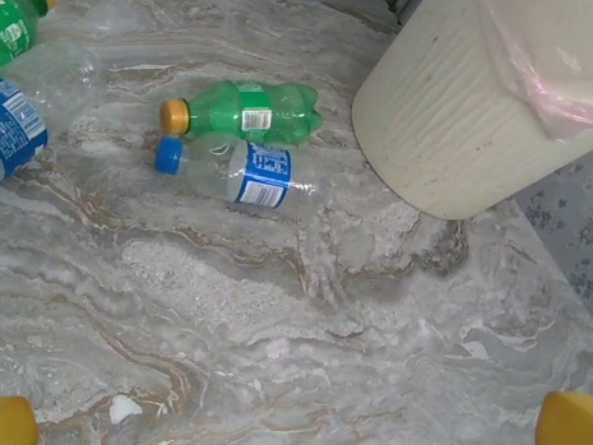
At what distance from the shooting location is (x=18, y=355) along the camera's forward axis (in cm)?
32.3

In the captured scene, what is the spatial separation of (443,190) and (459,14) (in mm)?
184

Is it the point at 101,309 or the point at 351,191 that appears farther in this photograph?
the point at 351,191

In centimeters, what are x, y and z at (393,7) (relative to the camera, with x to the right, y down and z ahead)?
(16.2, -36.0, 84.9)

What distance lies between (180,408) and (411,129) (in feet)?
1.161

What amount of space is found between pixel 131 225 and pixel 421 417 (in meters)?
0.309

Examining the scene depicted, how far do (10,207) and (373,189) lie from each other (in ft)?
1.202

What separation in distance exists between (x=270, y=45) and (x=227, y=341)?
0.378 m

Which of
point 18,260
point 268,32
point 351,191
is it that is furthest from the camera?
point 268,32

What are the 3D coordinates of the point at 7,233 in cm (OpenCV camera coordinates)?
(-21.2, 0.8, 35.6)

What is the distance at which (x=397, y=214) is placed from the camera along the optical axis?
0.572 meters

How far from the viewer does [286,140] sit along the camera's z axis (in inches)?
20.05

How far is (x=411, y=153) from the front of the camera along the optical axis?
0.542 meters

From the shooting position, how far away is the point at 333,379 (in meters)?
0.430

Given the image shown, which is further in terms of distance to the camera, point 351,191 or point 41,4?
point 351,191

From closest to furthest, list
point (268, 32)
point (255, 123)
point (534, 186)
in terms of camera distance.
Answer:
1. point (255, 123)
2. point (268, 32)
3. point (534, 186)

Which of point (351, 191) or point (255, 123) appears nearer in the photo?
point (255, 123)

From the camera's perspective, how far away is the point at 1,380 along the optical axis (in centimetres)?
31.1

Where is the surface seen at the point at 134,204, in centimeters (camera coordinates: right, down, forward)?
(-13.7, -1.5, 41.9)

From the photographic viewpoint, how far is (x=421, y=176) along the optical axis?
55.4 cm

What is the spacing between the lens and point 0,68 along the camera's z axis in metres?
0.360

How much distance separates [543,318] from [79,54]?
0.576 metres

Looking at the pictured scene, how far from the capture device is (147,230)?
0.413 metres
